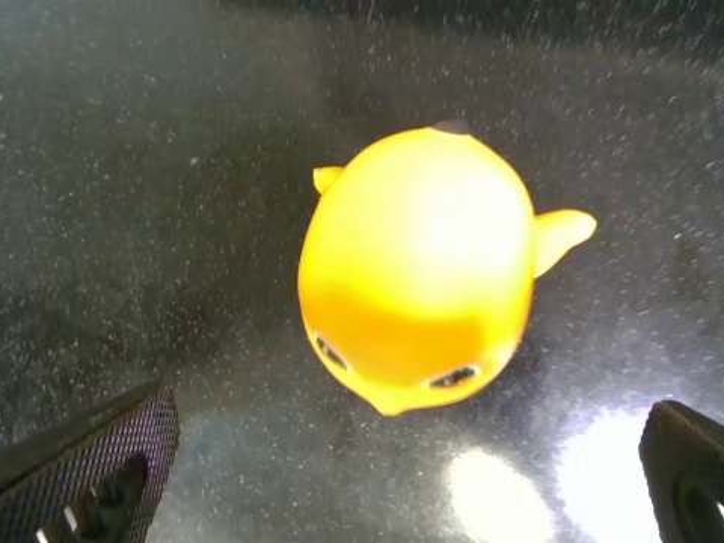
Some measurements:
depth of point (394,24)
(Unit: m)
Approx. 0.248 meters.

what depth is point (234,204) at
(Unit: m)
Approx. 0.260 meters.

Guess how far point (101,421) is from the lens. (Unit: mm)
Approx. 82 millimeters.

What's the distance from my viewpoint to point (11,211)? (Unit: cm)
Approx. 29.0 centimeters.

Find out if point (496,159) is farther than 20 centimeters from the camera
No.

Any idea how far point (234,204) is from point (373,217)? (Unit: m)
Approx. 0.170 meters.

